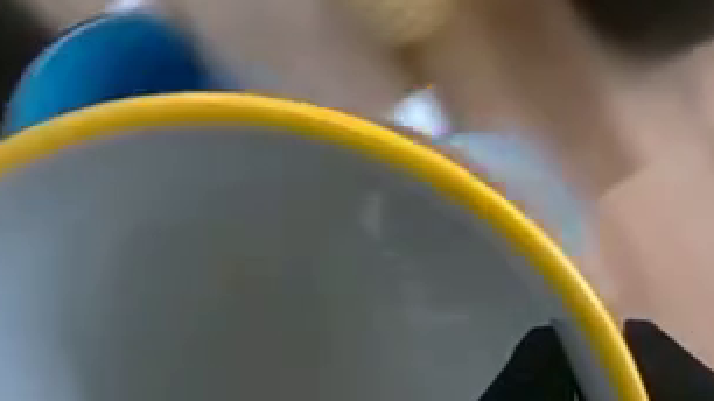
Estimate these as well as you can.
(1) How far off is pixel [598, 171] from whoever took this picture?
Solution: 36.8 centimetres, roughly.
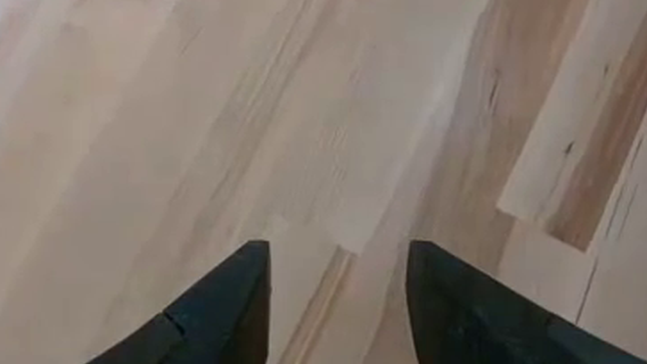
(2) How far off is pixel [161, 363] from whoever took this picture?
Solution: 6.2 centimetres, roughly.
